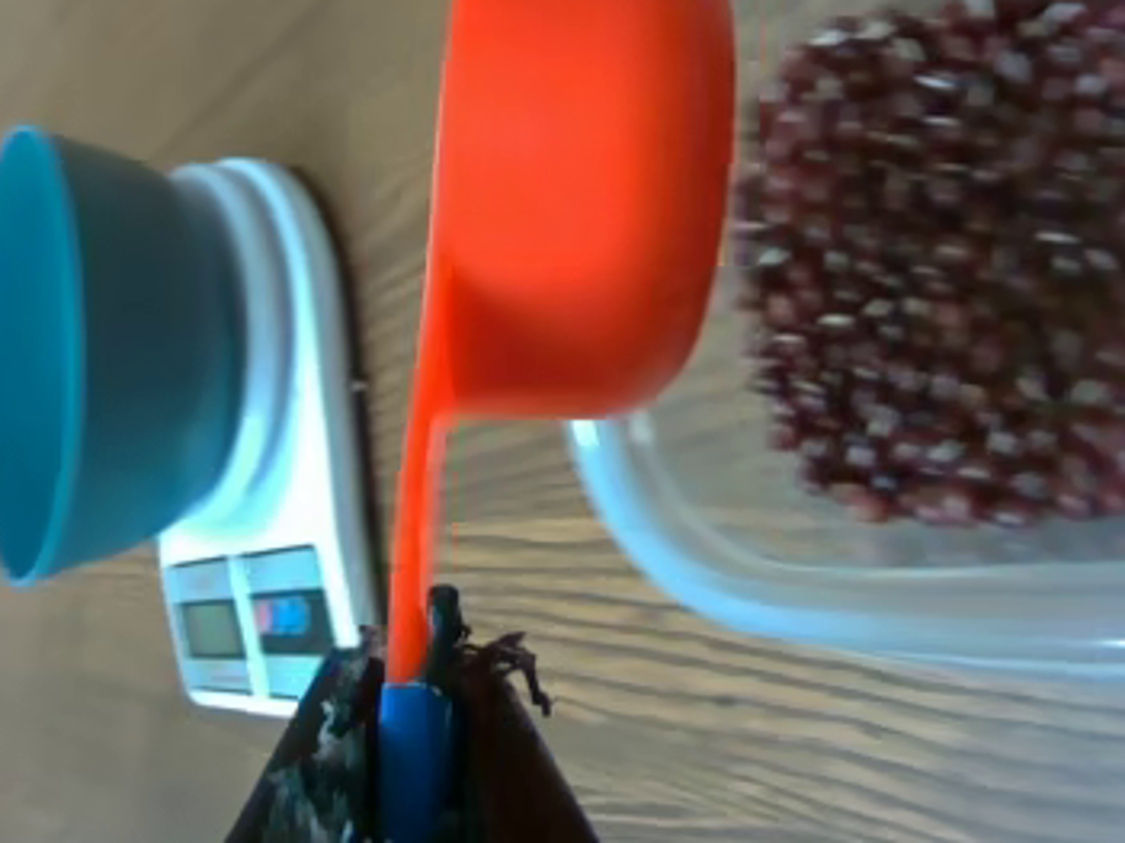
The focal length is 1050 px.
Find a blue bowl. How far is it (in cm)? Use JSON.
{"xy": [100, 383], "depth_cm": 31.7}
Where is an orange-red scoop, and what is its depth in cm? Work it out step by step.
Location: (591, 59)
Opposite edges: (427, 281), (704, 311)
Apparent size = √((704 − 427)² + (311 − 281)²) = 279 px
Real size ≈ 2.9 cm
Distance = focal length × real size / apparent size = 1050 × 2.9 / 279 = 10.9 cm
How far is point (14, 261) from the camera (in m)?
0.442
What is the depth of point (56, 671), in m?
0.672
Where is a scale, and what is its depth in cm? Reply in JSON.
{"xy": [270, 575], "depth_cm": 38.7}
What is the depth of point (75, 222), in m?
0.324
